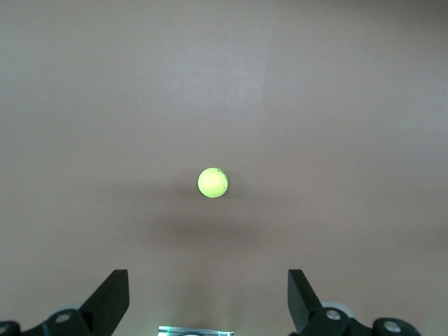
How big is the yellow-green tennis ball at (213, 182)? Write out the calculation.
Physical size ≈ 6.6 cm
Endpoints: (213, 167), (213, 197)
Size in pixels = 197 - 167 = 30 px
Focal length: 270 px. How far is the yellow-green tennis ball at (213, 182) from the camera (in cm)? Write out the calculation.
Depth = focal length × physical size / size in pixels = 270 × 6.6 / 30 = 59.4 cm
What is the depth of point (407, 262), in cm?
68.5
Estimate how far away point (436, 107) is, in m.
0.62
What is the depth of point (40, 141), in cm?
60.0
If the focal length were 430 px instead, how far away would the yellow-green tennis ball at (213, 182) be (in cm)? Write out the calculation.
Depth = focal length × physical size / size in pixels = 430 × 6.6 / 30 = 94.6 cm
